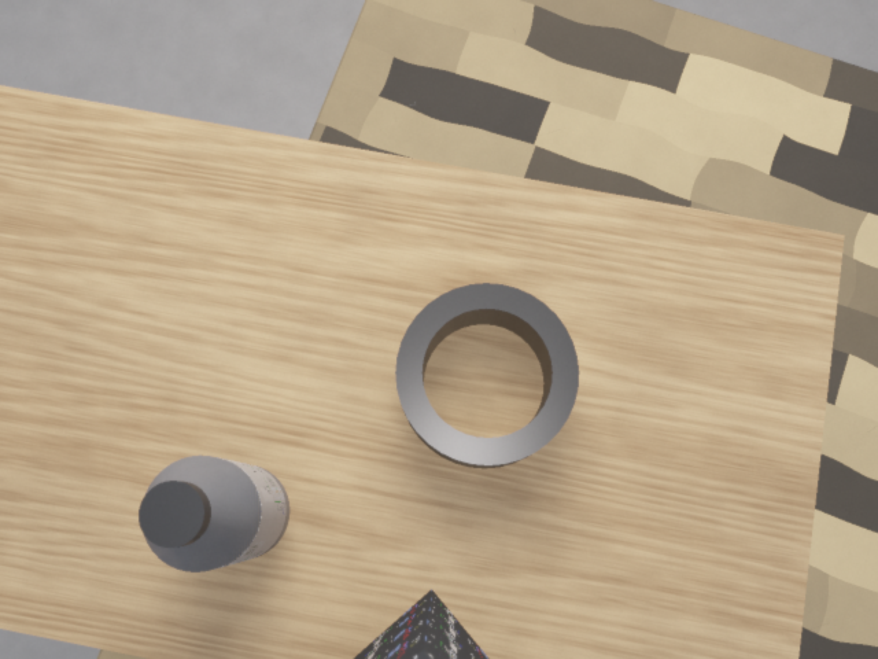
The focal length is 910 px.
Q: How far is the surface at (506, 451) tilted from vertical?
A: around 90 deg
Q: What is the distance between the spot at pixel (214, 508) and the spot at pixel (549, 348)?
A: around 212 mm
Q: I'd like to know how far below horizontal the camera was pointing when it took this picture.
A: around 79 deg
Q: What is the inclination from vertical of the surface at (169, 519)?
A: around 90 deg
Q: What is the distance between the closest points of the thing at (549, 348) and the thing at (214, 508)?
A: around 87 mm
